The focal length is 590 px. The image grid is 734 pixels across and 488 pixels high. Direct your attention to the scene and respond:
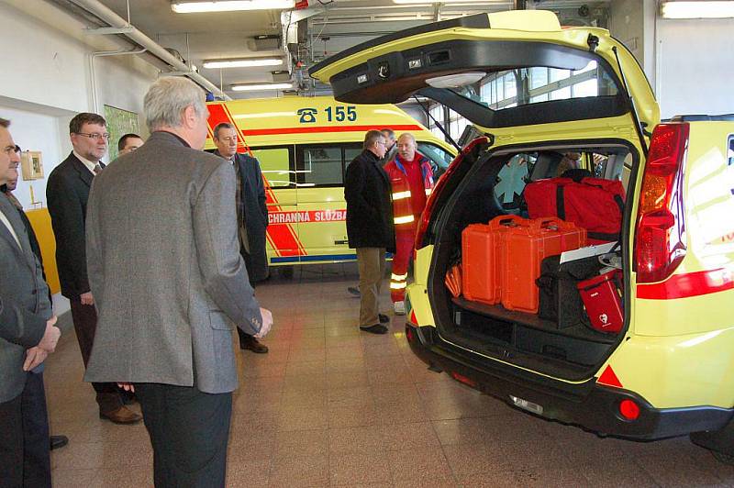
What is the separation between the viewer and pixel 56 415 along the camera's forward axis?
378 cm

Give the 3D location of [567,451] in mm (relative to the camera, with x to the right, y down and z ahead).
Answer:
(1016, 1053, 2988)

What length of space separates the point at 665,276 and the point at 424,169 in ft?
12.2

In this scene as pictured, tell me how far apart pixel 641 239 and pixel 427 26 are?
44.8 inches

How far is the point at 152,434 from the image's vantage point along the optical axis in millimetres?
1990

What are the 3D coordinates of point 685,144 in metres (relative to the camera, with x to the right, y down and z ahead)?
(1.21, -0.38, 2.23)

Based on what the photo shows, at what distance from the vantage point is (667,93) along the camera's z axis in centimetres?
852

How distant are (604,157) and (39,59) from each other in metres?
5.97

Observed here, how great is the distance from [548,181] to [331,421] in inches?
75.5

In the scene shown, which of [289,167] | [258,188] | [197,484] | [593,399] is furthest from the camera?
[289,167]

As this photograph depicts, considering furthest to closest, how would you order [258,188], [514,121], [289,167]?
[289,167] > [258,188] > [514,121]

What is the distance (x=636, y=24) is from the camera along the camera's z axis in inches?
336

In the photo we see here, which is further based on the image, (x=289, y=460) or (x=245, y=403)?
(x=245, y=403)

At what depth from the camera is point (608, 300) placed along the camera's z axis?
2.64 meters

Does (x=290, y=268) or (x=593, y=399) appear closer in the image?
(x=593, y=399)

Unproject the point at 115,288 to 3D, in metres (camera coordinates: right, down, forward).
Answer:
(-0.78, 0.14, 1.83)

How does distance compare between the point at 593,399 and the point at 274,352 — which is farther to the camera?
the point at 274,352

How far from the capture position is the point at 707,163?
227 cm

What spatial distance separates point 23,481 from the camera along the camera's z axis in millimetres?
2143

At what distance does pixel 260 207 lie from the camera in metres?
4.42

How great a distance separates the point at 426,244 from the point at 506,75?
1105 centimetres

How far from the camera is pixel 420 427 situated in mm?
3328

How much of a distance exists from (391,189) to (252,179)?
1.38 metres
